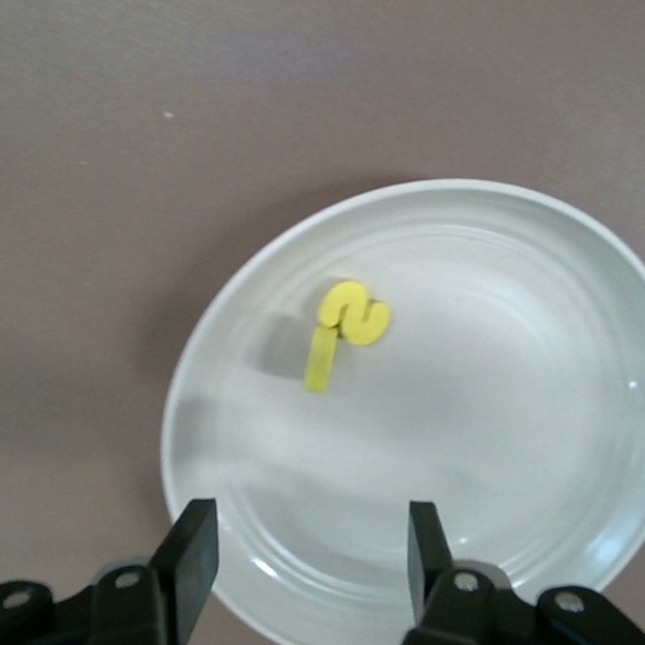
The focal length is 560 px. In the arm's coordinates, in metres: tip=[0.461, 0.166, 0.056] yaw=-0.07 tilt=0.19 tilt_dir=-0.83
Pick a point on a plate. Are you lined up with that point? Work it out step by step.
Plate: at (517, 400)
Where the gripper would land: (302, 440)
Offset right in the picture ≈ 0.088 m
Offset up in the picture ≈ 0.011 m
Picture right, in the arm's axes = (cos(yaw), sin(yaw)) = (cos(-0.07), sin(-0.07)) = (0.998, -0.070)
Picture up, in the arm's axes = (-sin(yaw), cos(yaw)) = (0.070, 0.998)
Move = offset right × picture right + offset up × picture up = 0.088 × (0.998, -0.070) + 0.011 × (0.070, 0.998) = (0.089, 0.005) m
New position = tip + move = (0.461, 0.166) + (0.089, 0.005) = (0.550, 0.171) m
Distance to move = √(0.089² + 0.005²) = 0.089 m
Lined up (within 0.02 m)? 0.089 ≥ 0.02, so no
